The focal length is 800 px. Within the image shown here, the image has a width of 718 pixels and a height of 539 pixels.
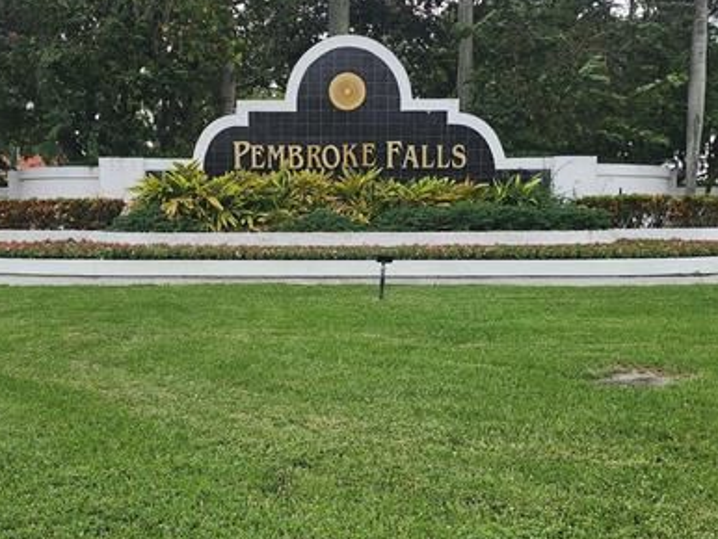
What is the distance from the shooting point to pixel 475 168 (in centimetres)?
1608

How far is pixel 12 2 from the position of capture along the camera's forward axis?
17.8m

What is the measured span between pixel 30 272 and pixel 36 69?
749 centimetres

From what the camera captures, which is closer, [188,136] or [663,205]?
[663,205]

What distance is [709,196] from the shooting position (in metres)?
17.3

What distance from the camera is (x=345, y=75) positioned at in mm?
15891

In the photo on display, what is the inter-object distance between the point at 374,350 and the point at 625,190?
1266 centimetres

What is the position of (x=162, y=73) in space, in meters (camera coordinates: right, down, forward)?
(-4.41, -4.38, 18.12)

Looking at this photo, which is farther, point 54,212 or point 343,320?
point 54,212

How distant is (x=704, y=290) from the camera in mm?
10996

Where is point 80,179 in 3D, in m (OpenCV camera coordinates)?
(-5.77, -1.85, 16.58)

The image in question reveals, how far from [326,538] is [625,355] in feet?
13.1

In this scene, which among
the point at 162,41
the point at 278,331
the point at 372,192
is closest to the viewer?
the point at 278,331

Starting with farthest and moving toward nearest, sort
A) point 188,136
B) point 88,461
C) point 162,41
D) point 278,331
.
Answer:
point 188,136 > point 162,41 > point 278,331 > point 88,461

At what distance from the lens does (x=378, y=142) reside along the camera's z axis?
16.0m

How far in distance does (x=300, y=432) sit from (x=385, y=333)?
10.3 ft

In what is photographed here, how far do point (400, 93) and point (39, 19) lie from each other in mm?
8137

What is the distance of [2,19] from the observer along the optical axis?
1788 centimetres

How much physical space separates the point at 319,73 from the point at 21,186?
695 centimetres

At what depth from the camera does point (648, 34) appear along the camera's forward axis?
22.2m

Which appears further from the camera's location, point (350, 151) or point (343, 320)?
point (350, 151)

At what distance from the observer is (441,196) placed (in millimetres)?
14988

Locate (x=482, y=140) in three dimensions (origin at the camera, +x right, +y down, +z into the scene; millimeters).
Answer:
(2432, -2531, 16073)
